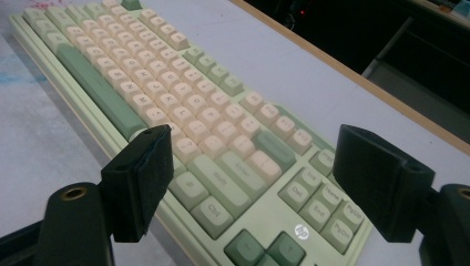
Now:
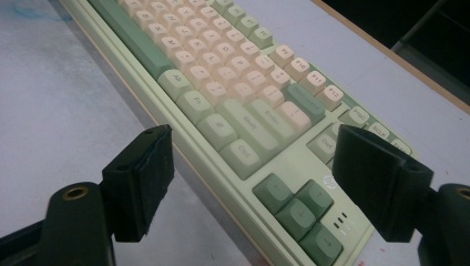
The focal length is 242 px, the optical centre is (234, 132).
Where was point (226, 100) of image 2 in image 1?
[196, 156]
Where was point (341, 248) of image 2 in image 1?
out of view
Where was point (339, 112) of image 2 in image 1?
[310, 155]
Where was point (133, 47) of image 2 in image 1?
[105, 108]
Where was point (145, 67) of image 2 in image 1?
[117, 127]
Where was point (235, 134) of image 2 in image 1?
[206, 192]
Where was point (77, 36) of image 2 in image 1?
[50, 96]
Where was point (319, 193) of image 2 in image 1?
[290, 247]
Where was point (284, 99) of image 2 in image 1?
[254, 148]
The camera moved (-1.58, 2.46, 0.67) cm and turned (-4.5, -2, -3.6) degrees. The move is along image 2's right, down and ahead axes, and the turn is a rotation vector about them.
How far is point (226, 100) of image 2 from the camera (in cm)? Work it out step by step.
In image 1: (196, 156)
Lens distortion: small
Corrected for the turn = (196, 156) rotated by (4.5, 2, 3.6) degrees = (204, 135)
Disparity in y = 135 - 100 = 35 px
Pixels from centre = 135 - 132 = 3 px
Depth = (focal length * move down - pixels from centre * move ahead) / disparity = (242 * 2.46 - 3 * 0.67) / 35 = (595.32 - 2.01) / 35 = 593.31 / 35 = 17.0 cm
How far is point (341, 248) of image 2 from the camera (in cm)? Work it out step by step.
In image 1: out of view, so can't triangulate
Depth ≈ 13.5 cm
